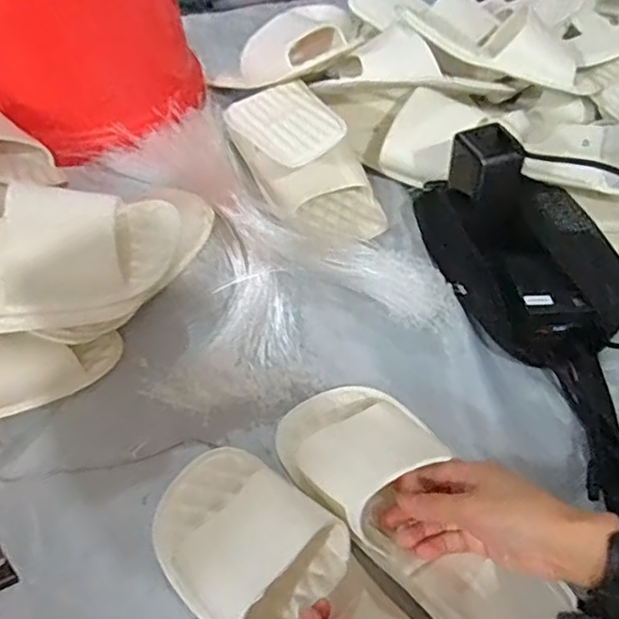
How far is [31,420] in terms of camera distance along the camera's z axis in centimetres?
51.7

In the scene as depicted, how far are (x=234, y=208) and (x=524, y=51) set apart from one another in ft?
1.18

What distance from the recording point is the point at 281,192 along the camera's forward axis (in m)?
0.67

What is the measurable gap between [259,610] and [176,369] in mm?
213

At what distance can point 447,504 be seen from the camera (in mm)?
376

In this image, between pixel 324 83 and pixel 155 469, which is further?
pixel 324 83

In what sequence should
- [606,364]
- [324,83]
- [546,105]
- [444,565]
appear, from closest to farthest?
[444,565]
[606,364]
[324,83]
[546,105]

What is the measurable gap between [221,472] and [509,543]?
22.5 cm

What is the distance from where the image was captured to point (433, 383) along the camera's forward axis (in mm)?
529

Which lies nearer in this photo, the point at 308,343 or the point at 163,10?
the point at 308,343

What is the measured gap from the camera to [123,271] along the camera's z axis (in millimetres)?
500

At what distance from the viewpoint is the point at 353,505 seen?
0.40 m

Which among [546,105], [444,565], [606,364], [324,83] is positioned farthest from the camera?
[546,105]

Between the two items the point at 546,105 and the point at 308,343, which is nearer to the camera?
the point at 308,343

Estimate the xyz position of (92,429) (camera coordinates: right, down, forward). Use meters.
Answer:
(-0.172, 0.099, 0.506)

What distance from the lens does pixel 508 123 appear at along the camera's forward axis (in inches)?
27.02

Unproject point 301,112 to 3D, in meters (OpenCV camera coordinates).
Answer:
(-0.004, -0.203, 0.666)

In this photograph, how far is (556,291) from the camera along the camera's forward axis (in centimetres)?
53.6

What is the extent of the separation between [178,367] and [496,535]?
30.0 centimetres

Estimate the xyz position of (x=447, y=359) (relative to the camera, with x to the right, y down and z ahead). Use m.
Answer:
(0.128, 0.046, 0.545)

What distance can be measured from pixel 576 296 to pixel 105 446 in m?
0.42

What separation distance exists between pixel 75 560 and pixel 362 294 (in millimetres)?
325

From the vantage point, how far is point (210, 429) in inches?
19.82
